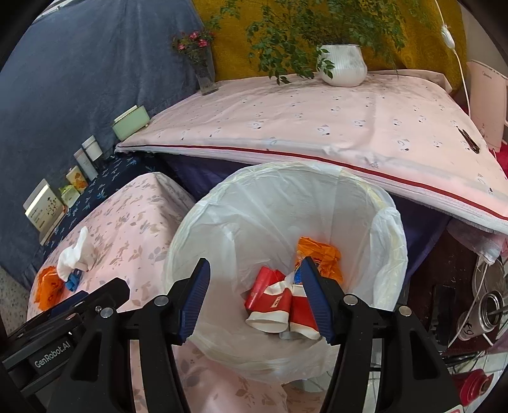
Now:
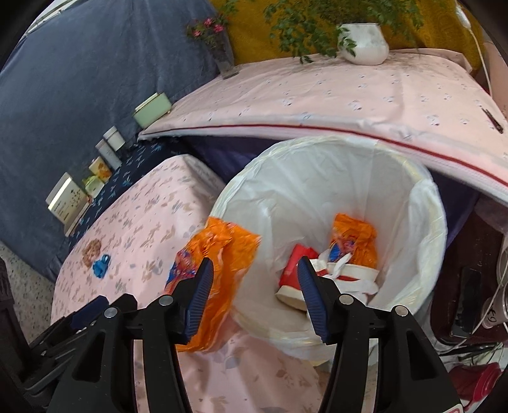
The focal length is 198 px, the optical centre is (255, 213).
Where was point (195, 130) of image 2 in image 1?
[168, 148]
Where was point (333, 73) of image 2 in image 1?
[308, 95]
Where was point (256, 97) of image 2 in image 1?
[229, 117]
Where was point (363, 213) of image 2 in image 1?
[328, 236]
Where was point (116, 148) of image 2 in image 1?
[93, 159]
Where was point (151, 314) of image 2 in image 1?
on the gripper
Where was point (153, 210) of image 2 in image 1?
[123, 228]
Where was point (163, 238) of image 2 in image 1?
[130, 257]
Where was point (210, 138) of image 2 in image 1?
[184, 156]
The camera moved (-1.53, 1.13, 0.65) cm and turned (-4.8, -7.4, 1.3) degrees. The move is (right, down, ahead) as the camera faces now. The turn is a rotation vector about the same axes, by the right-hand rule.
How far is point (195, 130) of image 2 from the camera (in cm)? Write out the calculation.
Match in image 1: (168, 148)
Lens distortion: too large to triangulate
Depth by eye ≈ 45.3 cm
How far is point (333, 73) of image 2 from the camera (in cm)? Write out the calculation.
Match in image 1: (308, 95)
Lens distortion: too large to triangulate
Depth by eye ≈ 37.4 cm
